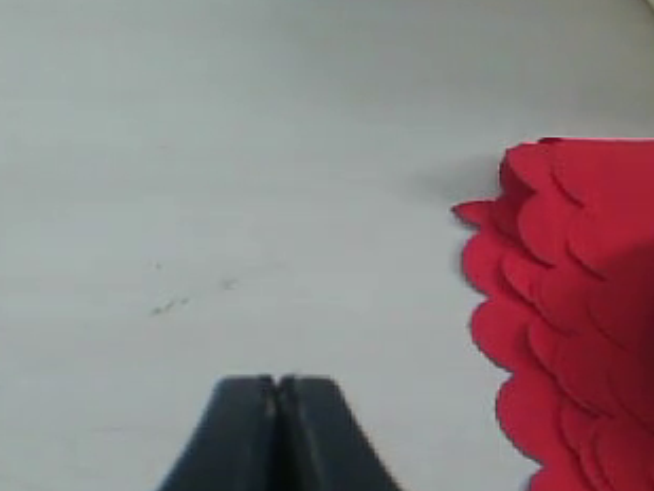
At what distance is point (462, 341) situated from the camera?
37.2cm

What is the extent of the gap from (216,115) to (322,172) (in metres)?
0.065

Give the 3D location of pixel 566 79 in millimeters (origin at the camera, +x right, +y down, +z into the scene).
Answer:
(120, -84, 526)

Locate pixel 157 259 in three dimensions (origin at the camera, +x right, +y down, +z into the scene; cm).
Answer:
(-6.5, 0.5, 39.8)

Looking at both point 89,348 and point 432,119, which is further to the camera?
point 432,119

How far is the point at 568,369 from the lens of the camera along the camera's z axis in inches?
14.30

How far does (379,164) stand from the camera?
1.494 ft

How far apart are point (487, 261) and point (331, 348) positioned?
0.079m

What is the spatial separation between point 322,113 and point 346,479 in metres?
0.400

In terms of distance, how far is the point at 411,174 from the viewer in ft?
1.480

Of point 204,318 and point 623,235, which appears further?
point 623,235

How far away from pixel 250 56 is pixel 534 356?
0.234 metres

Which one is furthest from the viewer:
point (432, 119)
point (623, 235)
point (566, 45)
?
point (566, 45)

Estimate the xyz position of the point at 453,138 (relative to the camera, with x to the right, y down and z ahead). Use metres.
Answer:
(0.058, -0.049, 0.476)

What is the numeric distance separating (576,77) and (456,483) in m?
0.270

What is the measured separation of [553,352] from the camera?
36.9 cm

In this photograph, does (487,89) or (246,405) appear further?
(487,89)

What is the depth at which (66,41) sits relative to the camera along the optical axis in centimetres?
52.5

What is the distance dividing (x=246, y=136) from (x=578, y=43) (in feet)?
0.659

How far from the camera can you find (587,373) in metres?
0.362

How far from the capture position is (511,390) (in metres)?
0.354

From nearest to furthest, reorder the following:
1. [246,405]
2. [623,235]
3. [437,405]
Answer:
[246,405] → [437,405] → [623,235]

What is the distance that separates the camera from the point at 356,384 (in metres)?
0.355
